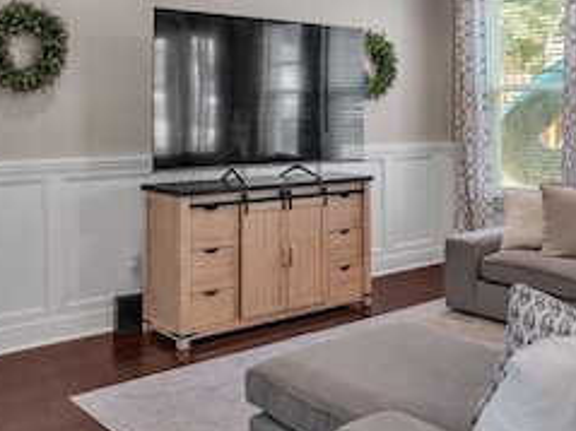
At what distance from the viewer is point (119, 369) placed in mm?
3866

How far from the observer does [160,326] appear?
4.37 metres

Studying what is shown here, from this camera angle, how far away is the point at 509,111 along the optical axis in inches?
231

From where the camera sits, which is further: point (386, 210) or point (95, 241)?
point (386, 210)

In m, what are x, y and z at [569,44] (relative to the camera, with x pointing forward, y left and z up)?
(5.15, -2.06, 1.26)

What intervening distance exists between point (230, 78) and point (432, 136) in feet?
8.09

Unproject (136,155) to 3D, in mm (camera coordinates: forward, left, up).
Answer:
(4575, 951, 389)

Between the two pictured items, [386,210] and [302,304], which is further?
[386,210]

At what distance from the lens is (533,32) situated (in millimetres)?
5625

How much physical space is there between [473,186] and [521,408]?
4699 millimetres

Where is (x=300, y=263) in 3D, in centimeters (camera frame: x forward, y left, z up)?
(468, -8, -30)

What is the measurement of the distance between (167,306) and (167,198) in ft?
2.06

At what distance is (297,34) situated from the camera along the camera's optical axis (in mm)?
4880

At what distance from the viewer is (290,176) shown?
5.10 metres

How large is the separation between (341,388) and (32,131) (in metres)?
2.69

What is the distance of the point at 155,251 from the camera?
4420 mm

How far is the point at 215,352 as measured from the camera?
410 centimetres

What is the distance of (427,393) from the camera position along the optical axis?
223 cm

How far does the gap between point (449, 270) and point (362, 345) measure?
2233 mm

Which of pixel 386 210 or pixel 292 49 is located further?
pixel 386 210

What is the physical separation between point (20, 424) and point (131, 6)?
254cm
